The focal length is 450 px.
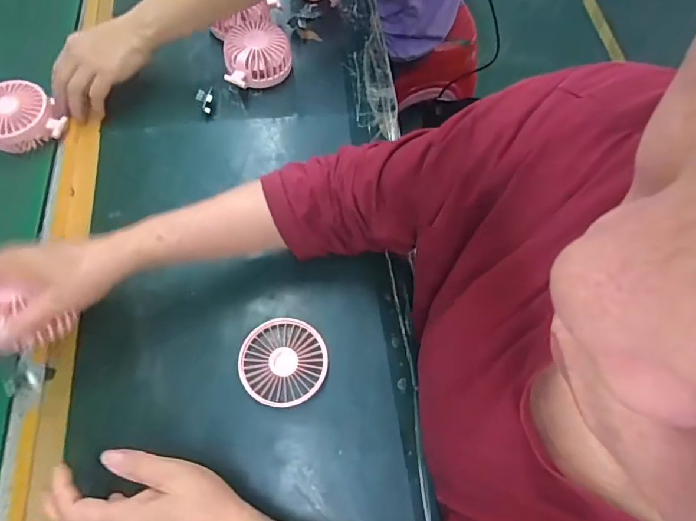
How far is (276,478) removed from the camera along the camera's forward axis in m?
0.431

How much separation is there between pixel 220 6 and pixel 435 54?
0.608m

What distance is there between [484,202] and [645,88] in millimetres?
98

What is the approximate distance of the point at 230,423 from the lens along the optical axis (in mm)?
444

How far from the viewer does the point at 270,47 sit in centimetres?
59.5

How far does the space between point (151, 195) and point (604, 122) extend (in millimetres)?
490

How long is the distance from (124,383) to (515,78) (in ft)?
5.118

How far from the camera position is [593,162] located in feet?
0.745

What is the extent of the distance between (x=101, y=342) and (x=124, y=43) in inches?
13.76

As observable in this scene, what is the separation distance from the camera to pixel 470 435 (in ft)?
1.001

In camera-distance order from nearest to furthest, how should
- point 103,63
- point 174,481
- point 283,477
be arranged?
point 174,481
point 283,477
point 103,63

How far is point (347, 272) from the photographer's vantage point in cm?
51.0

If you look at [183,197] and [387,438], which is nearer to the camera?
[387,438]

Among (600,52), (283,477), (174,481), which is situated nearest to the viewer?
(174,481)

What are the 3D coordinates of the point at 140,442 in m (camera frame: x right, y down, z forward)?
(-0.199, 0.175, 0.431)

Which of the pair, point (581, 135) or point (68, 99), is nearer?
point (581, 135)

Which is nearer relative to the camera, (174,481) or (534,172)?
(534,172)

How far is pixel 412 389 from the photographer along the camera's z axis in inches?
18.38

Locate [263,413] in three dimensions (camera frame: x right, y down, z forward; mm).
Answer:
(-84, 152, 445)

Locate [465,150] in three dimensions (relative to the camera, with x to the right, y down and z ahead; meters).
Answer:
(0.076, -0.071, 0.290)

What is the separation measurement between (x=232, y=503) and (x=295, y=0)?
0.677 m

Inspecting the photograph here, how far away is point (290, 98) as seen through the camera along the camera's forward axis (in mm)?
605

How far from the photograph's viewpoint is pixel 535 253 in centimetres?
25.5
